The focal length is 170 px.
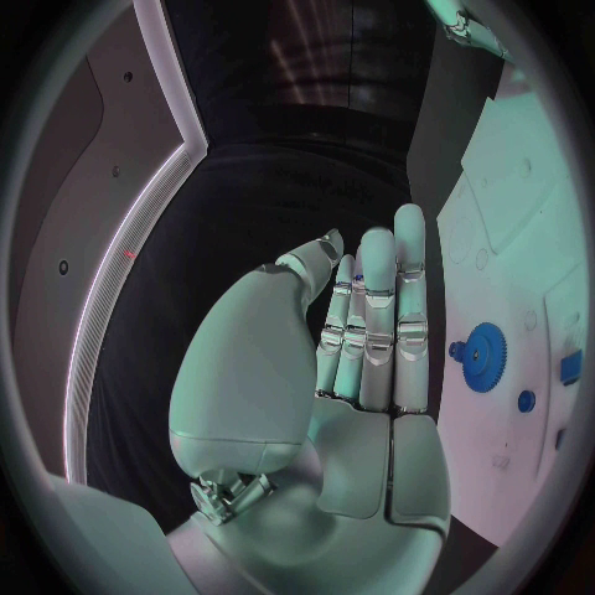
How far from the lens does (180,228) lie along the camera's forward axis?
34.54 inches

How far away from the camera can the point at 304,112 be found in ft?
2.699

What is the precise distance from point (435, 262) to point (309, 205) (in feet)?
2.111

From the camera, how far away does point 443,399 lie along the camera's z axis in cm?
17.6

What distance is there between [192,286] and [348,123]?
115.9 centimetres

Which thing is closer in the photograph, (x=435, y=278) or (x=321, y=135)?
(x=435, y=278)

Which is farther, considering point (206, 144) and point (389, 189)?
point (206, 144)

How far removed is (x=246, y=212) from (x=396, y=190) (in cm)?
82.9

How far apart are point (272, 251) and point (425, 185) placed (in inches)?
24.26

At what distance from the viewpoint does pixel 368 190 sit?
79.1cm

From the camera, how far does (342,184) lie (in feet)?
2.686

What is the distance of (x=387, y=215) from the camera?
0.735m

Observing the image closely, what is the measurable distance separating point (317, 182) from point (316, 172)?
76mm

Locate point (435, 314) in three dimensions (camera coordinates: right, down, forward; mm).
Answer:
(252, 23, 256)

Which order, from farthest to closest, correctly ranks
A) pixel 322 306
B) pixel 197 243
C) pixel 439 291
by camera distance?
1. pixel 197 243
2. pixel 322 306
3. pixel 439 291

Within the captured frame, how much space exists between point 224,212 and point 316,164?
582mm

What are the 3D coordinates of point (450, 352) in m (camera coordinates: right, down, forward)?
(0.201, 0.058, 0.170)

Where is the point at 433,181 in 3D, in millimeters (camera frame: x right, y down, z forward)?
(339, -241, 314)

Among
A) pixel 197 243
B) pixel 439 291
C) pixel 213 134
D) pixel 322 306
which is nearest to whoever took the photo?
pixel 439 291

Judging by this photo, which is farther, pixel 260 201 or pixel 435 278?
pixel 260 201

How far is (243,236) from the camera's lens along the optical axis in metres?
0.783

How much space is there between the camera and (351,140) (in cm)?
87.8

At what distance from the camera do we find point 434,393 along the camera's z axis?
0.201m
